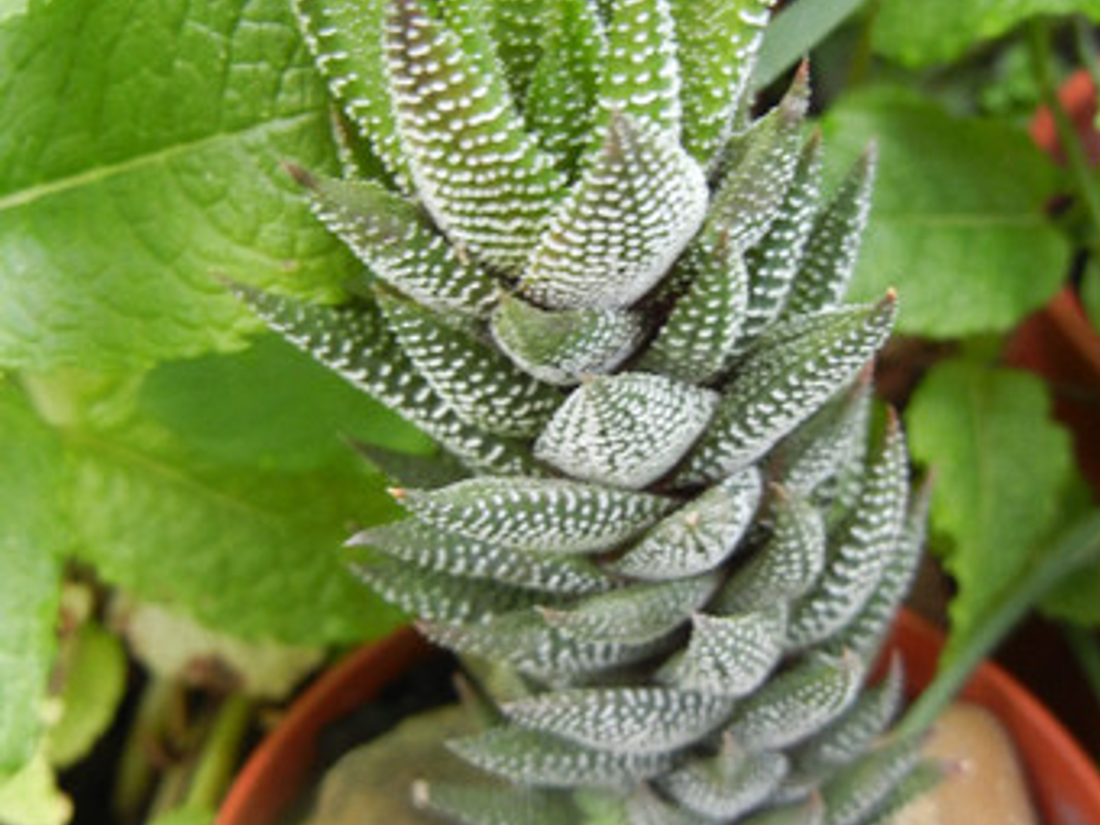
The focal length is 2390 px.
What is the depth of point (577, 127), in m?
0.233
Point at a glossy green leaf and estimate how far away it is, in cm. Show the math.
Location: (988, 473)
Edges: (981, 367), (994, 603)
Size in pixels = √((994 - 981)² + (603 - 367)²) = 236 px
Real size ≈ 3.3 cm
Distance = focal length · real size / size in pixels = 2390 · 3.3 / 236 = 33.4 cm
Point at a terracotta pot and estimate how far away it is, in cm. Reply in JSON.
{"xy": [1062, 816], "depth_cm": 34.0}
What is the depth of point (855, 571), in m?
0.271
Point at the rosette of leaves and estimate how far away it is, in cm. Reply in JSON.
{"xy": [622, 441], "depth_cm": 23.7}
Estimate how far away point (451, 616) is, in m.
0.270
